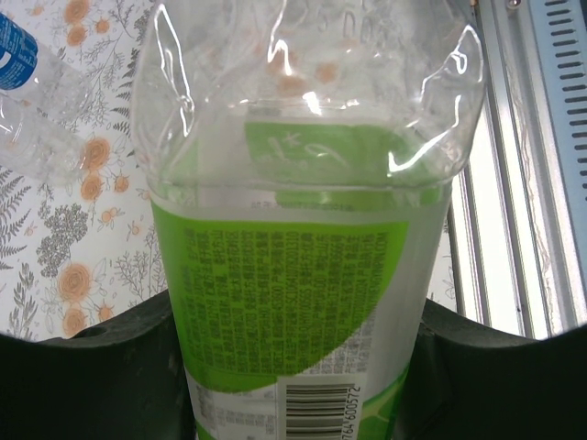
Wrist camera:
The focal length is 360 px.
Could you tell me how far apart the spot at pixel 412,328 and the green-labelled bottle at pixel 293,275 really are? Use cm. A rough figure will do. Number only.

3

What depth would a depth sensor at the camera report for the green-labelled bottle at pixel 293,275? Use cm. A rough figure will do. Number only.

6

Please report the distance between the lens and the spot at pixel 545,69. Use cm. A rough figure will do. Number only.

32

